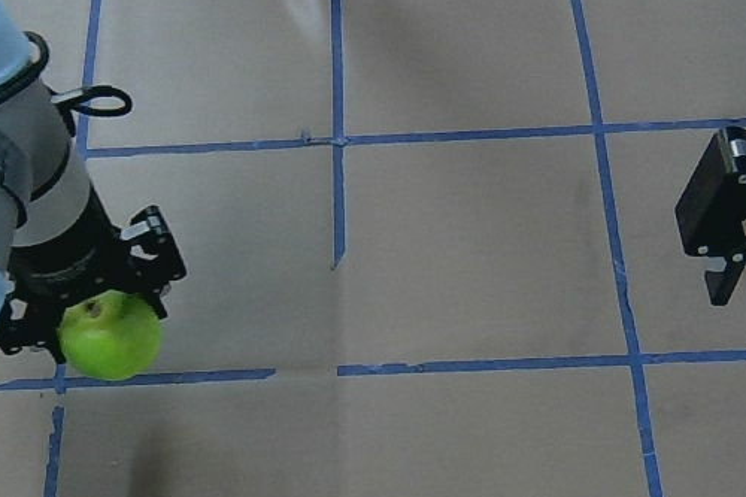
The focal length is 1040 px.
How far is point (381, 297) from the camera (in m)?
0.909
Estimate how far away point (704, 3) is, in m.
1.031
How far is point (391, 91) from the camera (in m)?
1.000
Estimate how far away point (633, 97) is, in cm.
98.5
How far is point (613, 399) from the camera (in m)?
0.861
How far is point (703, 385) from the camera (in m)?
0.862
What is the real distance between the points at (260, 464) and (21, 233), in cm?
31.3
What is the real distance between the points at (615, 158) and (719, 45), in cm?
17.1
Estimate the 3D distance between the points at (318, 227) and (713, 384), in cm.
36.5
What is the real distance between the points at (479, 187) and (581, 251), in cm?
11.1
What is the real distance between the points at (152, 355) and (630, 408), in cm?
40.5
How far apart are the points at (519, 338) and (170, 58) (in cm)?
45.4
